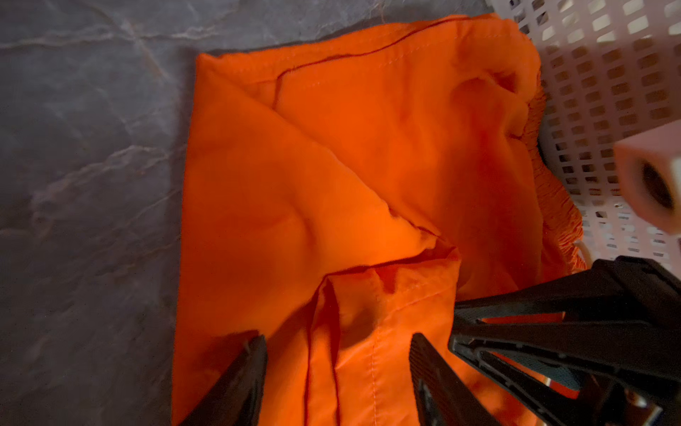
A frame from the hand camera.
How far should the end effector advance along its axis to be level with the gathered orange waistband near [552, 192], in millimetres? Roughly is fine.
121 mm.

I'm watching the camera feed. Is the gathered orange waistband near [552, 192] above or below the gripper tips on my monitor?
Above.

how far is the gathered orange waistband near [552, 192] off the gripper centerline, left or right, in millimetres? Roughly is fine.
181 mm to the right.

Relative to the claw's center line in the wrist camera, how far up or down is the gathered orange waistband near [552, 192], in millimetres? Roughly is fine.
12 mm up.

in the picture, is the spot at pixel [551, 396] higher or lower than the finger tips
Lower.

